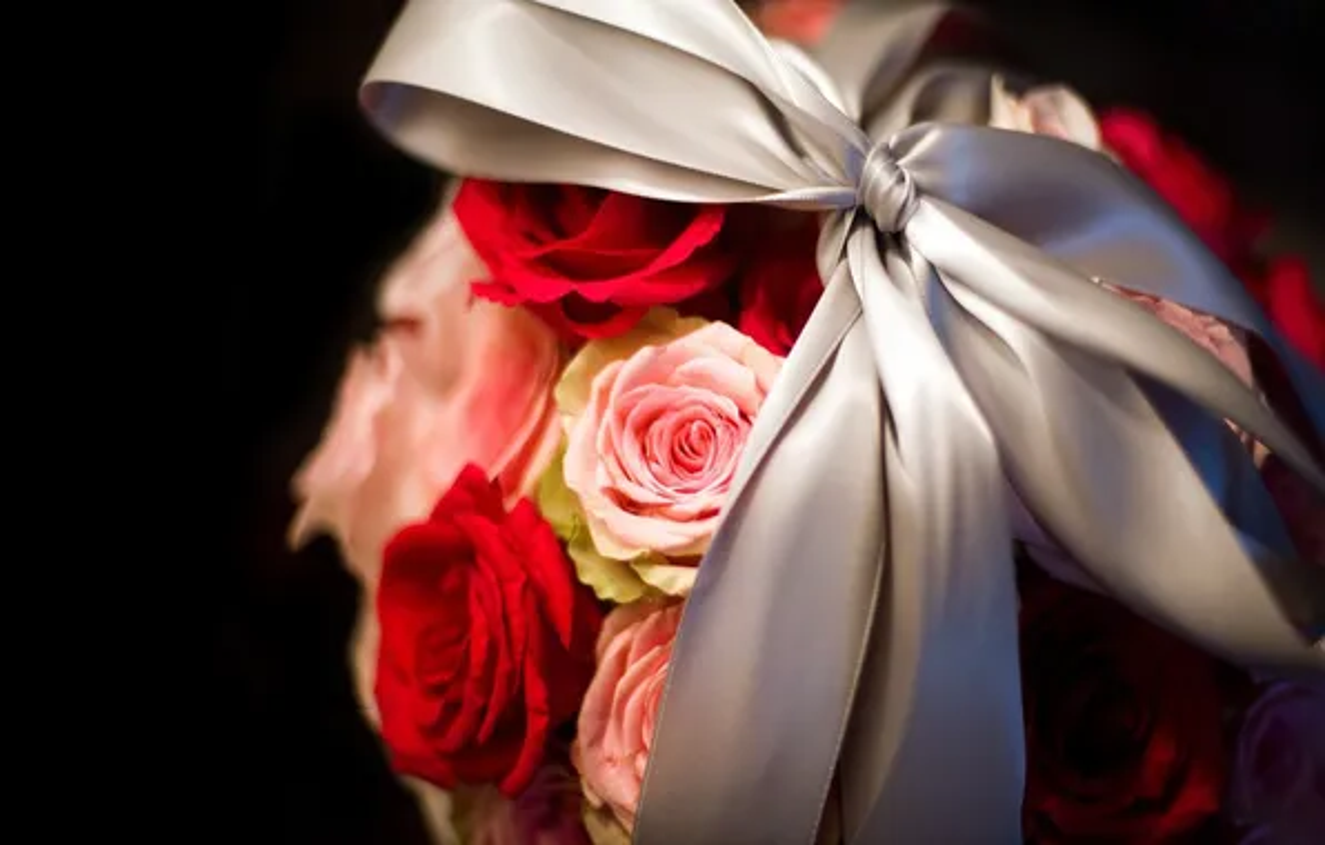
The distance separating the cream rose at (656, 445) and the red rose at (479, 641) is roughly 0.05 m.
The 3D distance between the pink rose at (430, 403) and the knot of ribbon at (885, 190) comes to 0.11 m.
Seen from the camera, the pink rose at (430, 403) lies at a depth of 0.43 m.
